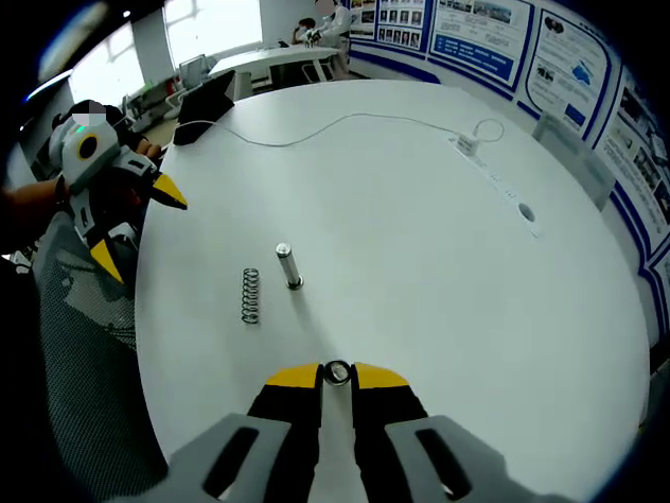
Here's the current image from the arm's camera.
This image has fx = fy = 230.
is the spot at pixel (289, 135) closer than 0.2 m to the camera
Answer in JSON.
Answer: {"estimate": false}
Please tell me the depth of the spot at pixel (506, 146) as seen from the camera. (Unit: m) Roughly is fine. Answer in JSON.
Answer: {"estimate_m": 0.41}
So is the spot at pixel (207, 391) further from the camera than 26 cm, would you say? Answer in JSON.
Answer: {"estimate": false}
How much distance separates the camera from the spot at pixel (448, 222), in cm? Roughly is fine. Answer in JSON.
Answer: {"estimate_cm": 25}
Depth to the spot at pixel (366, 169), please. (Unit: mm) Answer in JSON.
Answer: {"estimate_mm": 306}
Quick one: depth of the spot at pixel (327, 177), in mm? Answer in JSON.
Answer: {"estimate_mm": 295}
